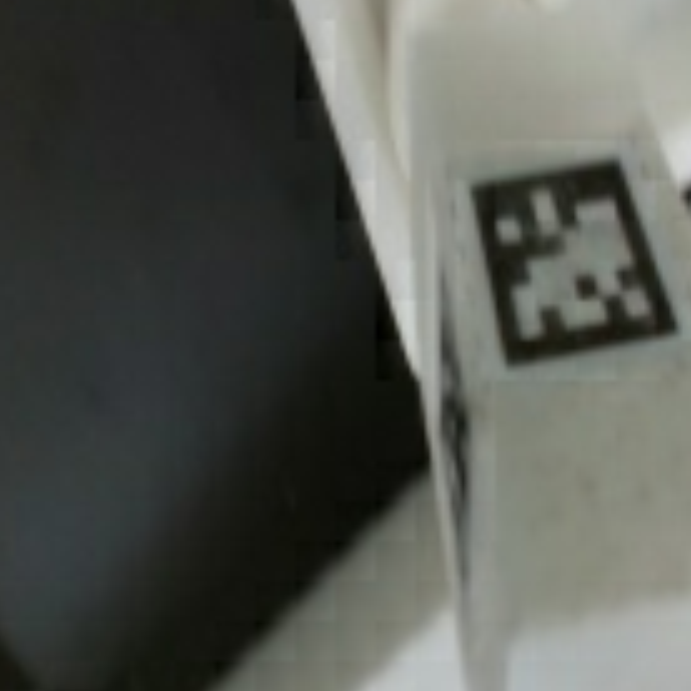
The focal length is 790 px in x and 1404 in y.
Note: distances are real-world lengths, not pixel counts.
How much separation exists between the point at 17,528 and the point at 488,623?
164 millimetres

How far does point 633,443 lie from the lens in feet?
0.258

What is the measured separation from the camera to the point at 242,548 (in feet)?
0.695

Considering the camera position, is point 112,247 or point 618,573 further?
point 112,247

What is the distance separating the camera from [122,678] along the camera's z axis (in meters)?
0.229

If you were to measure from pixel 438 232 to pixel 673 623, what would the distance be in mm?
39

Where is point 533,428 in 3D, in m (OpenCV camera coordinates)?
(0.020, 0.005, 0.081)

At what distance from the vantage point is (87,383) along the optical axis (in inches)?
7.74

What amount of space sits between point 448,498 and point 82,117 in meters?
0.104

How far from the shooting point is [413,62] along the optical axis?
115mm

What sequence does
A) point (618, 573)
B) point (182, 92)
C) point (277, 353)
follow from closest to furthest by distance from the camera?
point (618, 573) < point (182, 92) < point (277, 353)

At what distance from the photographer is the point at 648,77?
0.147 meters

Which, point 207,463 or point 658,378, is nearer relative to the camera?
point 658,378

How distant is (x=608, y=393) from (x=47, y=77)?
0.429 ft

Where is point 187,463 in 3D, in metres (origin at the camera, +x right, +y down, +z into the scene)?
(-0.039, 0.017, 0.203)

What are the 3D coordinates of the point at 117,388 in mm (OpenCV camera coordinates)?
(-54, 6, 197)

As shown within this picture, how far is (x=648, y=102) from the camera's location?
0.470 feet

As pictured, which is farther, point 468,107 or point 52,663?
point 52,663

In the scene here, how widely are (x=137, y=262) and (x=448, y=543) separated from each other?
0.331 feet

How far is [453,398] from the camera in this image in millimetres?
96

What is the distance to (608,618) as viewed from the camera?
7.1 cm

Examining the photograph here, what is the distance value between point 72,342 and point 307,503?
0.060 meters

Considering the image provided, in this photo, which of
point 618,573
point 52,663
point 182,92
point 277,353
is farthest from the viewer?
point 52,663
